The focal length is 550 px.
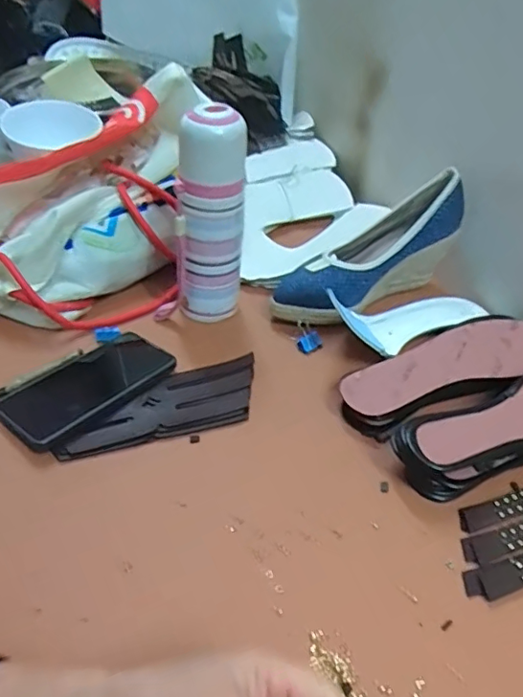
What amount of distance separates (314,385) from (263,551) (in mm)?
189

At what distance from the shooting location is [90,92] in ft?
3.03

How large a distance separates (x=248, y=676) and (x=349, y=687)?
0.417 ft

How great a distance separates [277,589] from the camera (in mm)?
387

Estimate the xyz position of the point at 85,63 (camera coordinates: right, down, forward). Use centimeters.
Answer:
(-28.3, -44.9, 93.1)

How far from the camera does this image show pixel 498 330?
0.59 meters

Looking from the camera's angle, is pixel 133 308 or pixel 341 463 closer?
pixel 341 463

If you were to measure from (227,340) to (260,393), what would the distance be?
0.09 meters

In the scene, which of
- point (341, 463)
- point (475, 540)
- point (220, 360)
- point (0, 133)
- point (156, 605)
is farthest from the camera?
point (0, 133)

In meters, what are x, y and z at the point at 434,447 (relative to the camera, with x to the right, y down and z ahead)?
(0.139, 0.081, 0.441)

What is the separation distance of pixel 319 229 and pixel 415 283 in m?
0.16

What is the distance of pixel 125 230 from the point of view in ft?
1.99

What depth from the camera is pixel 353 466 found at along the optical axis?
1.555ft

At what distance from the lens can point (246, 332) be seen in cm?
60.2

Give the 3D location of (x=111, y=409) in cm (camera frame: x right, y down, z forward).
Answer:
(-13.6, 5.6, 48.8)

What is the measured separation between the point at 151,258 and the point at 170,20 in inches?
21.29

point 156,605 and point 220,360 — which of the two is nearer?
point 156,605

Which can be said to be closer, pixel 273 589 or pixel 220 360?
pixel 273 589

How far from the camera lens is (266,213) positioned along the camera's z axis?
0.74m

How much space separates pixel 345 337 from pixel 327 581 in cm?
29.4

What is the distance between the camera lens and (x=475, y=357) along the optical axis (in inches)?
21.89

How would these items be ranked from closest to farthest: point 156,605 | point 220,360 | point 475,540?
point 156,605 < point 475,540 < point 220,360

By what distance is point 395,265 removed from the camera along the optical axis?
2.039 feet
